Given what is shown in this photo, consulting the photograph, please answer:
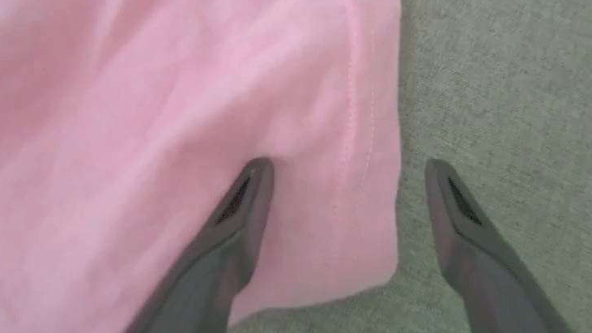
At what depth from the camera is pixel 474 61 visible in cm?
13.6

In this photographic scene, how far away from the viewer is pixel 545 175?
0.428 feet

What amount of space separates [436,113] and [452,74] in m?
0.016

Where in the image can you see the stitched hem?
(359,96)

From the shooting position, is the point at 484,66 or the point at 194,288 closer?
the point at 194,288

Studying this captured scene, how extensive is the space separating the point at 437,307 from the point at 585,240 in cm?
5.8

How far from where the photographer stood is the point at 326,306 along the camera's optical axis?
123mm

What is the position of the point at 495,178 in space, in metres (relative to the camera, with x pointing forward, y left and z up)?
(0.129, -0.067, -0.005)

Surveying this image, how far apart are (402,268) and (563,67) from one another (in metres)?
0.098

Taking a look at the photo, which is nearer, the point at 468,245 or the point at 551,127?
the point at 468,245

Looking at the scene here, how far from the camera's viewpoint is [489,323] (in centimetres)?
6.9

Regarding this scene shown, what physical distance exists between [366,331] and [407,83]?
79 millimetres

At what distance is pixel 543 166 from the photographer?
13.1 cm

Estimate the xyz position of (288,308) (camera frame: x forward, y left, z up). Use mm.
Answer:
(122, 2, -40)

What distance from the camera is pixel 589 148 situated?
13.3cm

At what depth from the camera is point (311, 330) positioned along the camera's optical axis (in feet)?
0.399

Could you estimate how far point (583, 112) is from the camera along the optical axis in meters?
0.135
